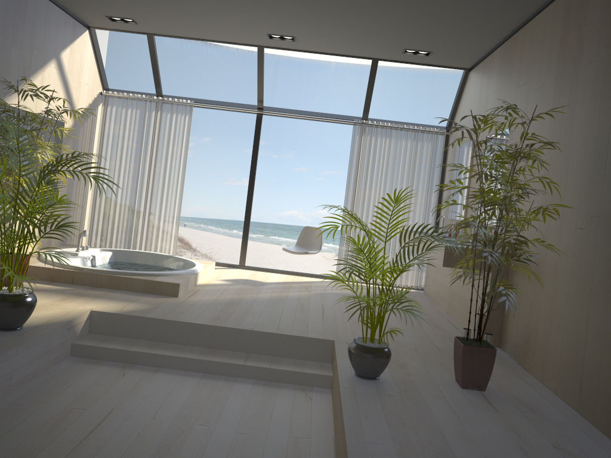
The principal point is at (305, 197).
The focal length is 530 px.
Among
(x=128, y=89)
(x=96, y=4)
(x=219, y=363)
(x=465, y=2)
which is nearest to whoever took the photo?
(x=219, y=363)

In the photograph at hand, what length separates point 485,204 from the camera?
3123 mm

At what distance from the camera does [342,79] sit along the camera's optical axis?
676 inches

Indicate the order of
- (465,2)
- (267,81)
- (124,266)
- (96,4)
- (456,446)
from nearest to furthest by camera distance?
(456,446)
(465,2)
(96,4)
(124,266)
(267,81)

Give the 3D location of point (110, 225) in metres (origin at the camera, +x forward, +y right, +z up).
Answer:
(6.87, -2.53, -0.36)

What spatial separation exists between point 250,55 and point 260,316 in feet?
45.5

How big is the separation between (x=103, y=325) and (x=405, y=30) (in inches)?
148

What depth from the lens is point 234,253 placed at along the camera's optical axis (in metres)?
17.1

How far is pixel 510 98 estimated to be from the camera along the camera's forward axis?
471cm

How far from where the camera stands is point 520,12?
4373 mm

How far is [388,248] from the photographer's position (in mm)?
6764

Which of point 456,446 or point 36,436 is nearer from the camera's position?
point 456,446

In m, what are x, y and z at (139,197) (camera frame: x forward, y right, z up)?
(6.87, -2.16, 0.00)

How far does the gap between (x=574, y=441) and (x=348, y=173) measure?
4.55m

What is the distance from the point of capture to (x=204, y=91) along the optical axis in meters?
16.7

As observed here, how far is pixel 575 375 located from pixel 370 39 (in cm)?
377

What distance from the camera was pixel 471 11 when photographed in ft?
14.7

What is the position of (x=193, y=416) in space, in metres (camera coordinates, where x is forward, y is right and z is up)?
(2.95, -0.63, -1.23)

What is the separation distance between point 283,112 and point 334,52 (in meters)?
1.11

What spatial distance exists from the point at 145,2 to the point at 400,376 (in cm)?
421

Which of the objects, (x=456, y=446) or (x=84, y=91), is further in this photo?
(x=84, y=91)

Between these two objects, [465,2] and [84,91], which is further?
[84,91]

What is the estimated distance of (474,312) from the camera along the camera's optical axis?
4578 millimetres
